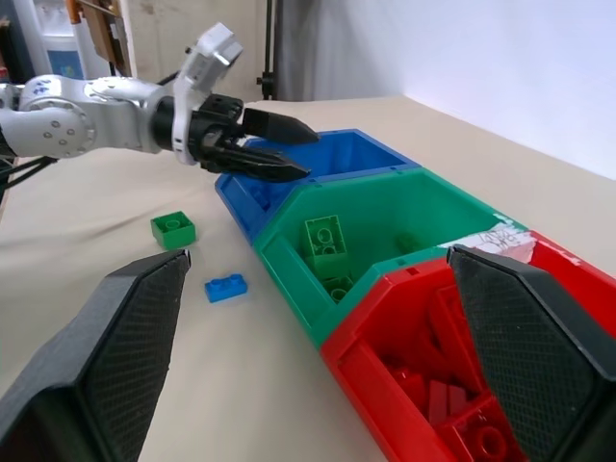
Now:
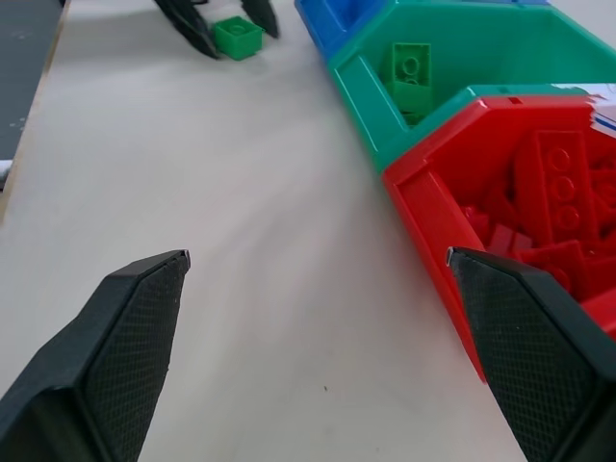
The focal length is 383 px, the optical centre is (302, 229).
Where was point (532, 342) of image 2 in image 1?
on the gripper
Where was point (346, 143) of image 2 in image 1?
[282, 315]
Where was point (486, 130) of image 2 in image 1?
[398, 299]
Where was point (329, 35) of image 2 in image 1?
[249, 218]
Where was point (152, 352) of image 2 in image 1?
on the gripper
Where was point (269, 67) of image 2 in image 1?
[200, 249]
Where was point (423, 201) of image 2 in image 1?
[361, 375]
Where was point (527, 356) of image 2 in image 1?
on the gripper
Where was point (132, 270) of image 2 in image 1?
on the gripper
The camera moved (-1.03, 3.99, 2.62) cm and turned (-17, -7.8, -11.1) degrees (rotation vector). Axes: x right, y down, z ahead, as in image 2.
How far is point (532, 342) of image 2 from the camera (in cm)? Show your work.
Match in image 1: it moves with the camera, so can't triangulate
Estimated depth ≈ 6.8 cm
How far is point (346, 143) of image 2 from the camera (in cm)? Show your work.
Match in image 1: (282, 315)
Lens distortion: small
Corrected for the turn = (282, 315) rotated by (17, 7.8, 11.1) degrees = (329, 200)
Shift in y = 200 - 143 = 57 px
Pixels from centre = 200 - 229 = -29 px
Depth = (focal length · move down - pixels from centre · move ahead) / shift = (383 · 3.99 - (-29) · 2.62) / 57 = (1528.17 - (-75.98)) / 57 = 1604.15 / 57 = 28.1 cm
